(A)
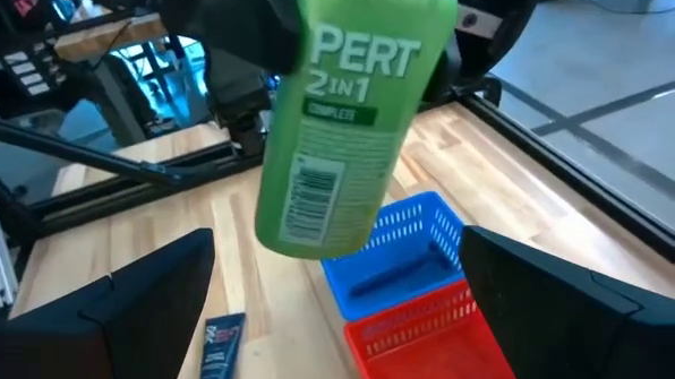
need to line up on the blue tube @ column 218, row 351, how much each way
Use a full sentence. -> To point right at the blue tube @ column 218, row 351, I need to shift 10.4 cm left and 23.2 cm down.
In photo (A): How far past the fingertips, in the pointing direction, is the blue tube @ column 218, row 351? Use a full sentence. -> The forward offset of the blue tube @ column 218, row 351 from the gripper's fingertips along the tool axis is 19.4 cm.
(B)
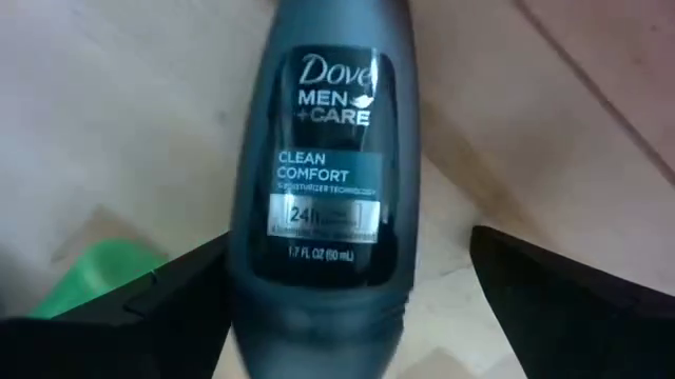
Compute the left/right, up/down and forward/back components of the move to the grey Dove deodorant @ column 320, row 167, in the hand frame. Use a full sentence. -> To land the fingertips on the grey Dove deodorant @ column 320, row 167, translate the gripper 1.4 cm left, 3.3 cm up and 2.2 cm back.
